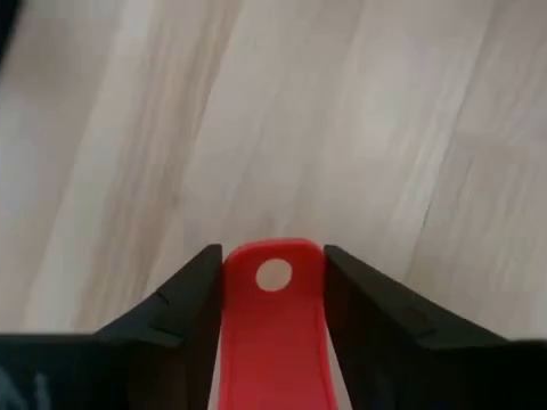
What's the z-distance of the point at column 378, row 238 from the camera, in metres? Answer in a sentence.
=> The estimated depth of the point at column 378, row 238 from the camera is 0.14 m.
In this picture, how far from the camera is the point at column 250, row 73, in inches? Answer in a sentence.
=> Relative to the camera, the point at column 250, row 73 sits at a depth of 6 in.
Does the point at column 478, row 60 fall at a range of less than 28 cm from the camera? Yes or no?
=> Yes.
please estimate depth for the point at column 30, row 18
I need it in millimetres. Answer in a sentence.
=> The point at column 30, row 18 sits 144 mm from the camera.
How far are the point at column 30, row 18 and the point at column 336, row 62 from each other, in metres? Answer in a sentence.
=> distance from the point at column 30, row 18 to the point at column 336, row 62 is roughly 0.13 m
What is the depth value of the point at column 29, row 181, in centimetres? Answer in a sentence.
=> From the lens, the point at column 29, row 181 is about 14 cm away.
